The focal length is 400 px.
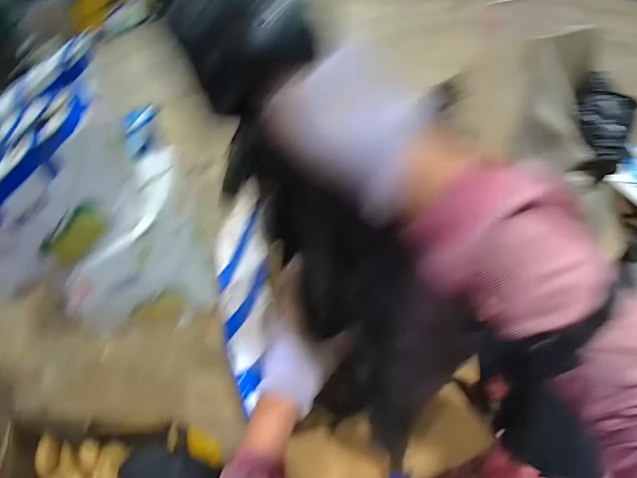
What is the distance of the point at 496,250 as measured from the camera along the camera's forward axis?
0.618 ft

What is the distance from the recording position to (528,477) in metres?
0.370

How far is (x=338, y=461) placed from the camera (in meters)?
0.444

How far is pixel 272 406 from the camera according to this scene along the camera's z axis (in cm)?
39.4

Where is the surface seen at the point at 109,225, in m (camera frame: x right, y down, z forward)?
(-0.490, -0.050, 0.841)

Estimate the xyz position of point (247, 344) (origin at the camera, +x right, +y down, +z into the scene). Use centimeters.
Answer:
(-11.7, 16.2, 61.6)

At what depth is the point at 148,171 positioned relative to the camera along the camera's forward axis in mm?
1058

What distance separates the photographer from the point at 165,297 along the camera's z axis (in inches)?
41.14

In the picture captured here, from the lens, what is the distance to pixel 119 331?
1038 millimetres

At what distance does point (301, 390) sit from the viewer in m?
0.402

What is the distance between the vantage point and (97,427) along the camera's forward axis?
0.750 meters
